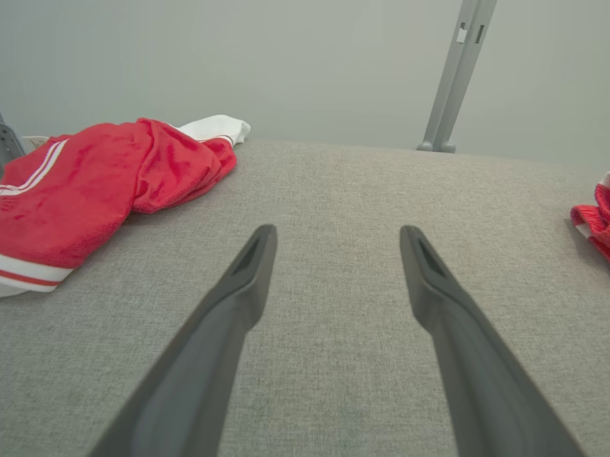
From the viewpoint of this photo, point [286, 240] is 25 centimeters away.
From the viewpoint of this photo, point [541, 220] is 28 centimeters away.
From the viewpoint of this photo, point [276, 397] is 16 centimeters away.
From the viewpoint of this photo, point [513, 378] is 6 centimeters away.
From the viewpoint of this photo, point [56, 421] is 16 centimeters away.
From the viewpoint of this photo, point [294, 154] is 37 centimeters away.
